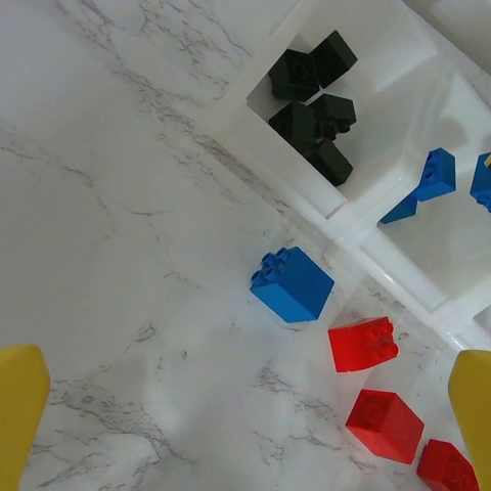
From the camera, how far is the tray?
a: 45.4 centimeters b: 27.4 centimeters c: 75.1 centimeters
b
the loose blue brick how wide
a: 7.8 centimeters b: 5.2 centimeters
b
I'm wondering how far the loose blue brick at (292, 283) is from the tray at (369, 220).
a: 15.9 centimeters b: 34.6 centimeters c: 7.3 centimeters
c
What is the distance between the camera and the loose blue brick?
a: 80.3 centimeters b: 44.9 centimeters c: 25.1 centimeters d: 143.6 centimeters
c
